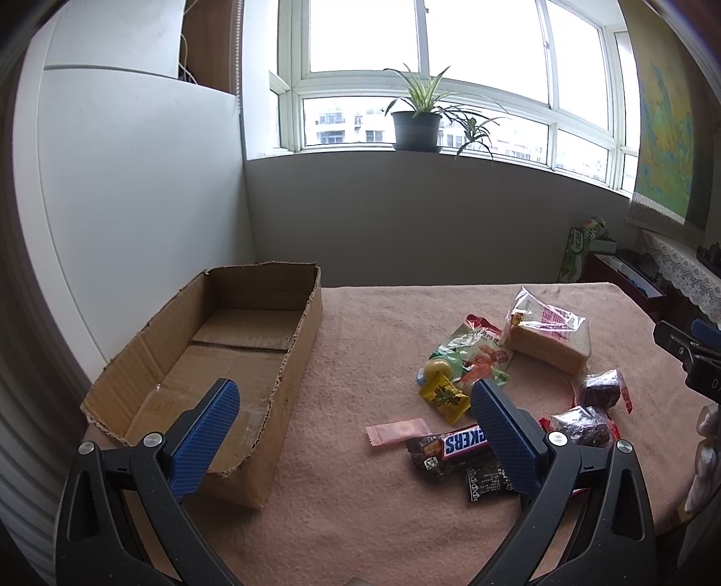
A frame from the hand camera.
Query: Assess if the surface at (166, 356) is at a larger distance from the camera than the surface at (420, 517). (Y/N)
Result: Y
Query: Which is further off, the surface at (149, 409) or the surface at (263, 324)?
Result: The surface at (263, 324)
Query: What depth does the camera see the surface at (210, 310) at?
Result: 33.4 centimetres
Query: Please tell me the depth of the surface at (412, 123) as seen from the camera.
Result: 63.6 centimetres
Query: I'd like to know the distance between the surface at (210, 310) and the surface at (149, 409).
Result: 16.5 centimetres
